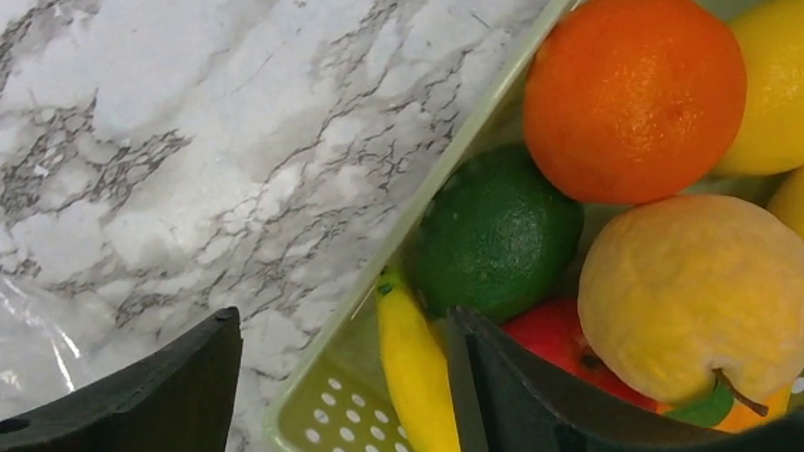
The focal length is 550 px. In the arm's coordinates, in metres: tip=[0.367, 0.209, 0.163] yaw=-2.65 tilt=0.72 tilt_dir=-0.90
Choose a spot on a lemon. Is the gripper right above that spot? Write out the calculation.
Lemon: pixel (775, 33)
Where the gripper would land: (378, 275)
Gap right in the picture ~ 0.146 m
Gap up in the picture ~ 0.089 m
Picture right, in the arm's axes = (cos(yaw), sin(yaw)) = (cos(-2.65), sin(-2.65)) = (-0.882, -0.472)
Picture up, in the arm's axes = (-sin(yaw), cos(yaw)) = (0.472, -0.882)
Move = gap right * picture right + gap up * picture up = 0.146 * (-0.882, -0.472) + 0.089 * (0.472, -0.882) = (-0.087, -0.147) m
New position = tip + move = (0.367, 0.209) + (-0.087, -0.147) = (0.280, 0.062) m
Length of the move = sqrt((-0.087)**2 + (-0.147)**2) = 0.171 m
Lined up (within 0.02 m)? 0.171 >= 0.02, so no
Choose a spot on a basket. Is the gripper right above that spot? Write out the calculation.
Basket: pixel (333, 430)
Where the gripper would land: (378, 275)
Gap right in the picture ~ -0.025 m
Gap up in the picture ~ -0.078 m
Picture right, in the arm's axes = (cos(yaw), sin(yaw)) = (cos(-2.65), sin(-2.65)) = (-0.882, -0.472)
Picture up, in the arm's axes = (-sin(yaw), cos(yaw)) = (0.472, -0.882)
Move = gap right * picture right + gap up * picture up = -0.025 * (-0.882, -0.472) + (-0.078) * (0.472, -0.882) = (-0.015, 0.081) m
New position = tip + move = (0.367, 0.209) + (-0.015, 0.081) = (0.352, 0.290) m
Length of the move = sqrt((-0.015)**2 + 0.081**2) = 0.082 m
Lined up (within 0.02 m)? 0.082 >= 0.02, so no
